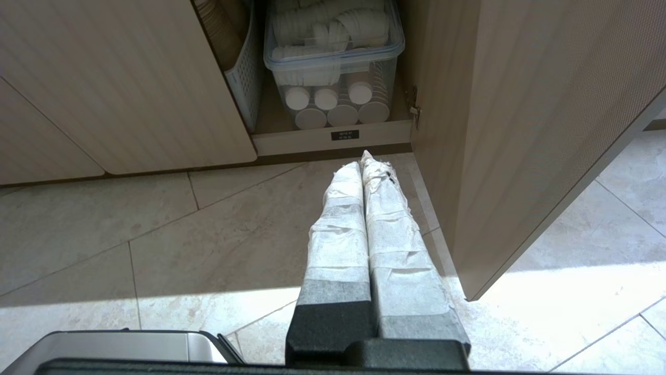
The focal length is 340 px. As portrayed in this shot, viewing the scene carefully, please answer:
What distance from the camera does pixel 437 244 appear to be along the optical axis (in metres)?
0.769

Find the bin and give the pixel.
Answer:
[333,57]

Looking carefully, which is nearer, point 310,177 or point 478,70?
point 478,70

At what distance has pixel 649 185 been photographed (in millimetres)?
817

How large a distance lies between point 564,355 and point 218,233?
786 millimetres

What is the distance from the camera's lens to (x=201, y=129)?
79.3cm

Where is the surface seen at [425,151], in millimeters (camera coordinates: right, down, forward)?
(202, -82, 754)

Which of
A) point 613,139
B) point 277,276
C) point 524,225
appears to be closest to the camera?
point 613,139

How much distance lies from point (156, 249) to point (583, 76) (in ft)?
2.933

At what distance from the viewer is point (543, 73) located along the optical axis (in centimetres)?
32.2

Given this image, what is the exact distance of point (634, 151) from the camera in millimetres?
876

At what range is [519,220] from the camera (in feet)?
1.365

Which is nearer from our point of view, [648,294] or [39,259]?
[648,294]

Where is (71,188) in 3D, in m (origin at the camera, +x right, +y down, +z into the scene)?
(-0.773, 0.002, 0.970)

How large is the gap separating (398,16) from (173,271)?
0.794 metres

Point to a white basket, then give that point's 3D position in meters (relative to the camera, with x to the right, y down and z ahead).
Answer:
[244,78], at (-0.220, -0.264, 0.809)

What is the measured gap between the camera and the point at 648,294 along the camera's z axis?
67.5 cm

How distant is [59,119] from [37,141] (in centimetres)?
11.9

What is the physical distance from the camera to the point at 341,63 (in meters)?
0.701
